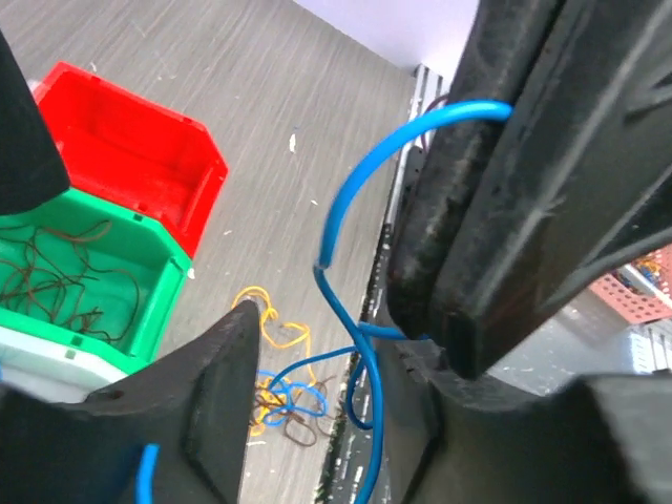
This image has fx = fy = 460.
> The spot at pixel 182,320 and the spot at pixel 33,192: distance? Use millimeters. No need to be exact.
216
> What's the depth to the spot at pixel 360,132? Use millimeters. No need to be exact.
668
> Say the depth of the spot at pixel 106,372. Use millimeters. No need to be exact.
326
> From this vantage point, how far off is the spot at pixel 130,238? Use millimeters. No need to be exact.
394
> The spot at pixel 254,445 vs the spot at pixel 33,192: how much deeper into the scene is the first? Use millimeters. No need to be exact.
172
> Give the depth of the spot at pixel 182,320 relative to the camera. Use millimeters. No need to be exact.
433
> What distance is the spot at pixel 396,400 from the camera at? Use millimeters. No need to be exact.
114
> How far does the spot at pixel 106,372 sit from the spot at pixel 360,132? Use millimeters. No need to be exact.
477
